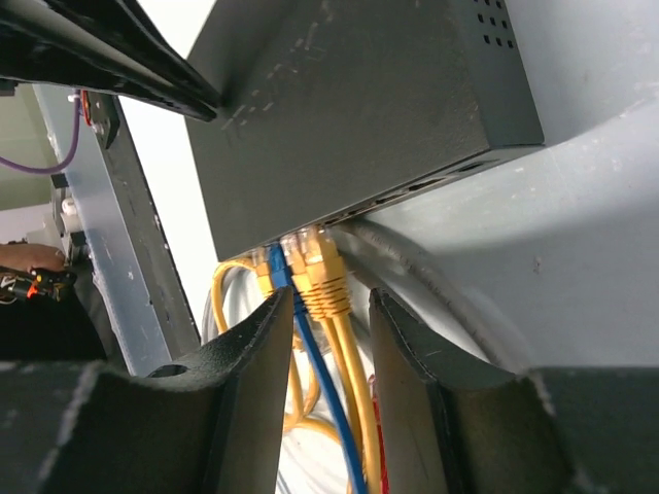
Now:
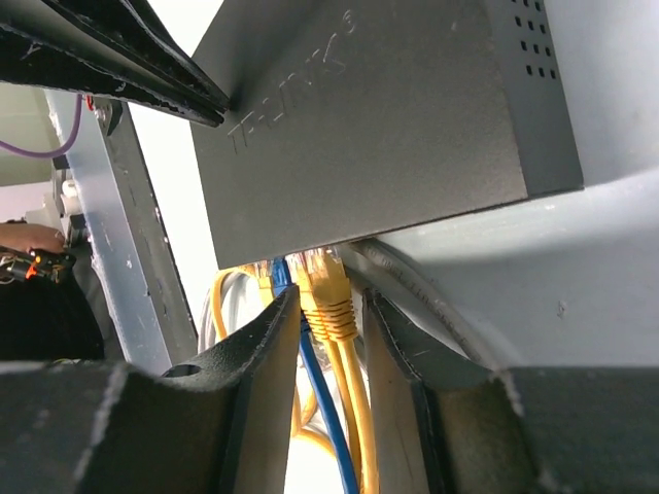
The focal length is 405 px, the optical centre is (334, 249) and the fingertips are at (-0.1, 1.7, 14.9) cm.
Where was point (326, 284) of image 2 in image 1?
[320, 262]
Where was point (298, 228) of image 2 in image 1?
[290, 210]
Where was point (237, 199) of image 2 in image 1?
[234, 190]
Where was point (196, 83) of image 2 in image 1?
[189, 79]
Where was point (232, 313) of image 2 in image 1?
[233, 310]
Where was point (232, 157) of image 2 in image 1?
[226, 150]
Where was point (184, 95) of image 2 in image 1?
[179, 91]
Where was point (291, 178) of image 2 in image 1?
[284, 163]
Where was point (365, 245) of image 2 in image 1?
[355, 224]
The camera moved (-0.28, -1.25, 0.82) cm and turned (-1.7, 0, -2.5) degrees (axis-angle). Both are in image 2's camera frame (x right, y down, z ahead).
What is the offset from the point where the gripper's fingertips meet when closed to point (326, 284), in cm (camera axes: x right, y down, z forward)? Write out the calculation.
In image 1: (320, 262)
Lens distortion: small
Corrected for the turn = (320, 262) rotated by (1.7, 0, 2.5) degrees = (320, 249)
Parallax in y = 249 - 284 = -35 px
Pixels from centre = 249 - 249 = 0 px
Depth = (focal length * move down - pixels from centre * move ahead) / parallax = (405 * (-1.25) - 0 * 0.82) / (-35) = (-506.25 - 0) / (-35) = -506.25 / (-35) = 14.5 cm
Right of the camera = (x - centre x) * depth / focal length = (326 - 334) * 14.5 / 405 = -0.3 cm
Down from the camera = (y - centre y) * depth / focal length = (284 - 249) * 14.5 / 405 = 1.3 cm
From the fingertips = (right, down, depth) - fingertips = (-0.3, 1.3, 14.5) - (-0.1, 1.7, 14.9) = (-0.2, -0.4, -0.4) cm
Would closing now pinch that exact spot? yes
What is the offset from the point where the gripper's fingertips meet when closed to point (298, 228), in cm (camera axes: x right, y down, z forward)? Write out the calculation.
In image 1: (290, 210)
Lens distortion: small
Corrected for the turn = (290, 210) rotated by (1.7, 0, 2.5) degrees = (292, 196)
Parallax in y = 196 - 228 = -32 px
Pixels from centre = 196 - 249 = -53 px
Depth = (focal length * move down - pixels from centre * move ahead) / parallax = (405 * (-1.25) - (-53) * 0.82) / (-32) = (-506.25 - (-43.46)) / (-32) = -462.79 / (-32) = 14.5 cm
Right of the camera = (x - centre x) * depth / focal length = (298 - 334) * 14.5 / 405 = -1.3 cm
Down from the camera = (y - centre y) * depth / focal length = (228 - 249) * 14.5 / 405 = -0.8 cm
From the fingertips = (right, down, depth) - fingertips = (-1.3, -0.8, 14.5) - (-0.1, 1.7, 14.9) = (-1.2, -2.5, -0.4) cm
Would closing now pinch that exact spot? no
